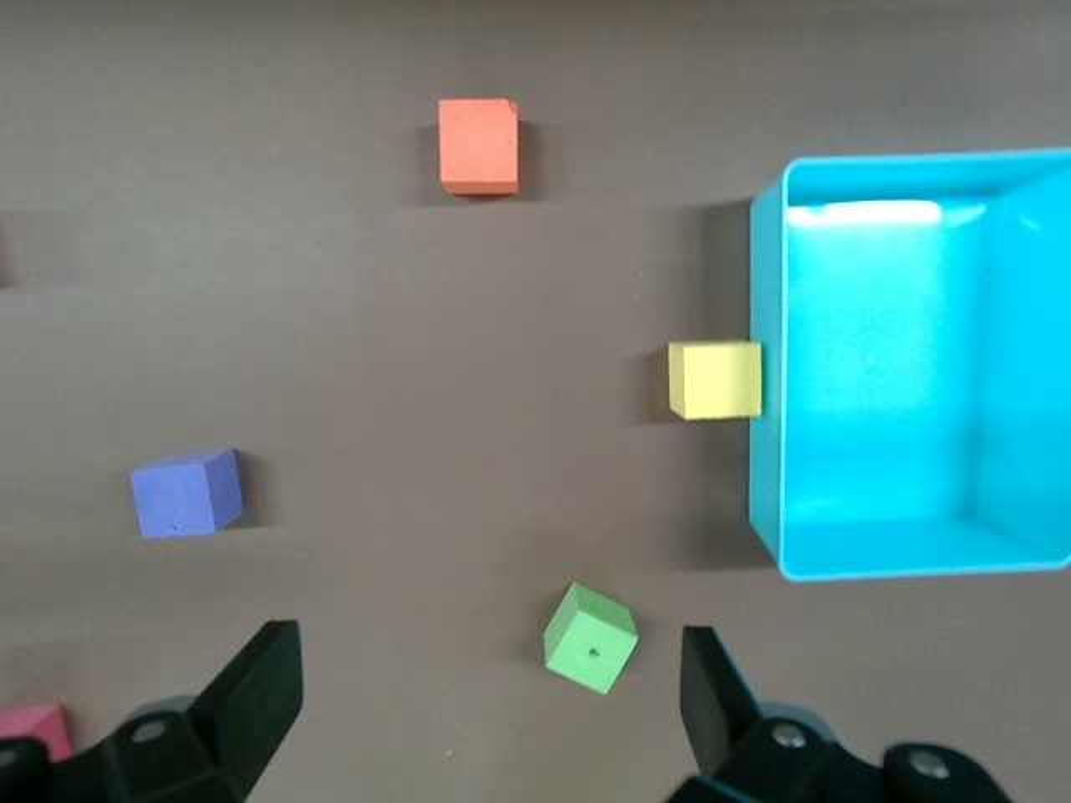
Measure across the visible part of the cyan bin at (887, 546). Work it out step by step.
Physical size ≈ 32.1 cm
Edges: (909, 156), (909, 576)
Size in the image = 576 − 156 = 420 px
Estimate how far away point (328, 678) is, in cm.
62.3
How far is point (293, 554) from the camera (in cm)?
60.4
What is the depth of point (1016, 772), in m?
0.651
